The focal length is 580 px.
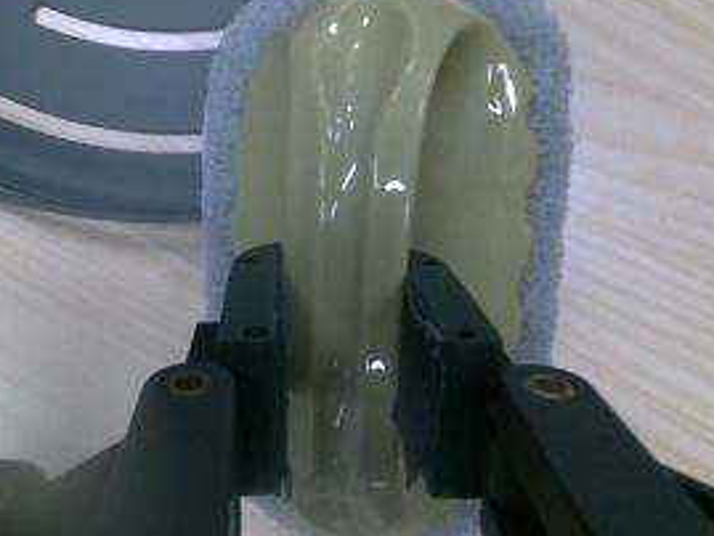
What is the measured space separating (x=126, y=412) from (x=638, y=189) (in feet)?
0.741

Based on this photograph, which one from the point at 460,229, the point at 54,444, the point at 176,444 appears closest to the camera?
the point at 176,444

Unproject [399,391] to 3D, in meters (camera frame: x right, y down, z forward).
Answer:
(0.007, 0.020, 0.097)

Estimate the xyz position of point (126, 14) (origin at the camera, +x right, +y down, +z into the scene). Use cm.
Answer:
(-9.1, -10.1, 21.7)

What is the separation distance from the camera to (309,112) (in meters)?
0.095

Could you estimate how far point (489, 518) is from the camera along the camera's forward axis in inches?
3.13

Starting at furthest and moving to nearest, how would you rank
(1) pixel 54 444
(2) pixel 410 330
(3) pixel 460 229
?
1. (1) pixel 54 444
2. (3) pixel 460 229
3. (2) pixel 410 330

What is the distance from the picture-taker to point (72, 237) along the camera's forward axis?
22.4cm

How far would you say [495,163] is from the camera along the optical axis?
0.110m

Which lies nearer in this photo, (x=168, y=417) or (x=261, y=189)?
(x=168, y=417)

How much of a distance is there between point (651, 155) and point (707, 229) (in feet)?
0.121

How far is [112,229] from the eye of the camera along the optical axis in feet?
0.738

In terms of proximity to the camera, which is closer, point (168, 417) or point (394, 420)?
point (168, 417)

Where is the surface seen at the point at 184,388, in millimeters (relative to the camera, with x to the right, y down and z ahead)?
(-22, 15, 71)

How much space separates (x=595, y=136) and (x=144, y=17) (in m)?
0.184

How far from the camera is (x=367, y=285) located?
9.6 centimetres

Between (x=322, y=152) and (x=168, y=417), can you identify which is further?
(x=322, y=152)

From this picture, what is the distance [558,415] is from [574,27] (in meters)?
0.206

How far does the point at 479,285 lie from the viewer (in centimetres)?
11.5

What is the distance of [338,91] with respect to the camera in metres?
0.094

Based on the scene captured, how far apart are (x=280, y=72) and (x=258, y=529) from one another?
20.1 centimetres

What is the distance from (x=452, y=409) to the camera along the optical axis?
0.081m

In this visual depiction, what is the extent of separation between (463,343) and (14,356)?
0.217 metres
